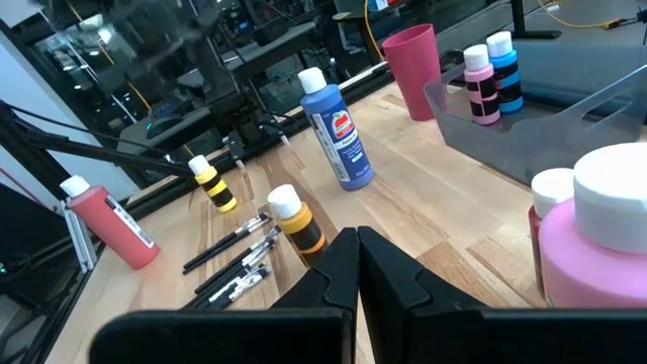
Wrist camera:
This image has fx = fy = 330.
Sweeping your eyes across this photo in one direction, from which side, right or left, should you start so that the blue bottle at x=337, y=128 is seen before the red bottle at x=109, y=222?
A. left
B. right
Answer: B.
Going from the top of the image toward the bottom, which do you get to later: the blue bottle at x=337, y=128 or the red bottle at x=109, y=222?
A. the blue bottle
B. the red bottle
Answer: B.
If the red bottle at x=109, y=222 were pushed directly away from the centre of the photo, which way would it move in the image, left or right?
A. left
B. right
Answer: A.
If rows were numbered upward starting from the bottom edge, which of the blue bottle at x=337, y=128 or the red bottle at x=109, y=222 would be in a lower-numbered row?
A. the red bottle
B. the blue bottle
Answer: A.
